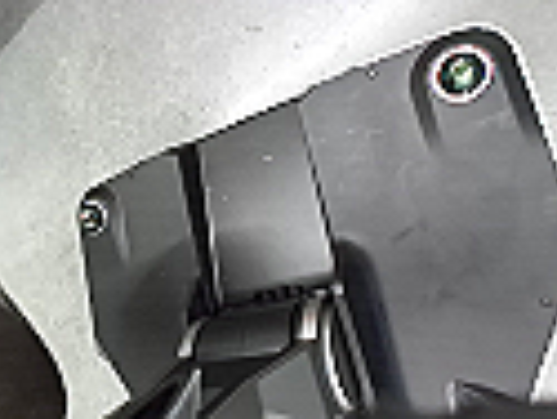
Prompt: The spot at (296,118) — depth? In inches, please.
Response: 21.1 inches.

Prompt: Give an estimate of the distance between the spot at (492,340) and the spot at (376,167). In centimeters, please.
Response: 20.2 centimeters.

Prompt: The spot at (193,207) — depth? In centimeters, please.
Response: 56.8 centimeters.

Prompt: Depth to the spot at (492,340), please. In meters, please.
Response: 0.381 meters.

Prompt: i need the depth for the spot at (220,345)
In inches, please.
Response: 16.5 inches.

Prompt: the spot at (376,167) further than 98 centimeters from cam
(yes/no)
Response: No.

